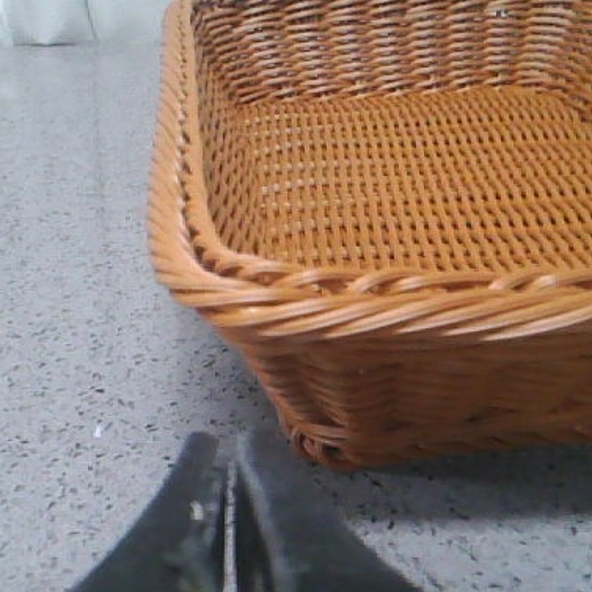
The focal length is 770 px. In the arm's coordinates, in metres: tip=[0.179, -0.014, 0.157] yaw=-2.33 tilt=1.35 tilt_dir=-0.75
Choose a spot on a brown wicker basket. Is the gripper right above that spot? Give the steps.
Brown wicker basket: pixel (460, 296)
Spot straight below the gripper: below the image
Error right in the image ~ 0.044 m
Error up in the image ~ 0.041 m
Image right, in the arm's axes = (cos(yaw), sin(yaw)) = (cos(-2.33), sin(-2.33)) = (-0.688, -0.725)
Image up, in the arm's axes = (-sin(yaw), cos(yaw)) = (0.725, -0.688)
Move = error right * image right + error up * image up = 0.044 * (-0.688, -0.725) + 0.041 * (0.725, -0.688) = (-0.001, -0.060) m
Target = tip + move = (0.179, -0.014) + (-0.001, -0.060) = (0.178, -0.074) m
Distance to move = sqrt((-0.001)**2 + (-0.060)**2) = 0.060 m
Lined up (within 0.02 m)? 0.060 >= 0.02, so no
